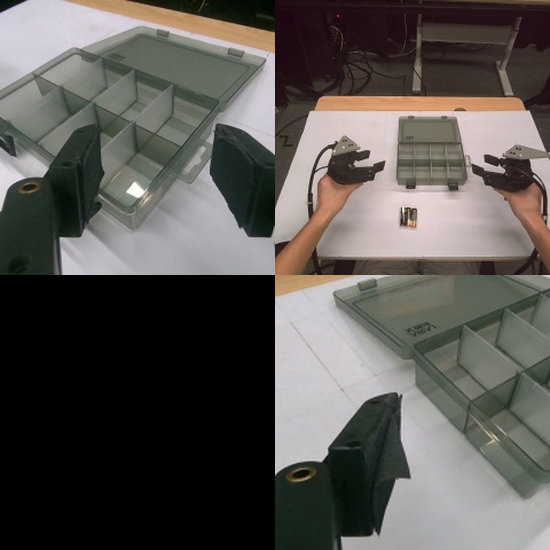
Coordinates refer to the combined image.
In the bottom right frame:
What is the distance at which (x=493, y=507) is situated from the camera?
19.4 centimetres

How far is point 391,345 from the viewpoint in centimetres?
26.8

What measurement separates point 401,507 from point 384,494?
114mm

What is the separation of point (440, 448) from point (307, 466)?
6.08 inches

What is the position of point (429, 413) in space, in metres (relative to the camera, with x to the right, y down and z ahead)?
(0.013, 0.000, 0.240)

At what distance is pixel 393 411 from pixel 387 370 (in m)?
0.180

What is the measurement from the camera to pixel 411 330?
275 mm

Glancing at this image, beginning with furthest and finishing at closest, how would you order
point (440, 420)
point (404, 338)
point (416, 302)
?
point (416, 302) → point (404, 338) → point (440, 420)

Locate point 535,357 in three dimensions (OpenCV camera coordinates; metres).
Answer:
(0.106, -0.048, 0.257)

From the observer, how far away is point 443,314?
31.6 centimetres

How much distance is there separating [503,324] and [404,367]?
0.097 metres

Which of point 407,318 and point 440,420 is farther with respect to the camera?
point 407,318

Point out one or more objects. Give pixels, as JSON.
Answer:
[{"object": "box tray", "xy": [519, 439]}]

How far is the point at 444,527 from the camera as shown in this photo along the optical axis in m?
0.187

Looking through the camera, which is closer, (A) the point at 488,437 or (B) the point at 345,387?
(A) the point at 488,437

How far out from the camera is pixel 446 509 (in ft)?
0.636

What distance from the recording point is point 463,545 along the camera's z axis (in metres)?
0.180

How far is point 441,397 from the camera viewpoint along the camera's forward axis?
0.228 m
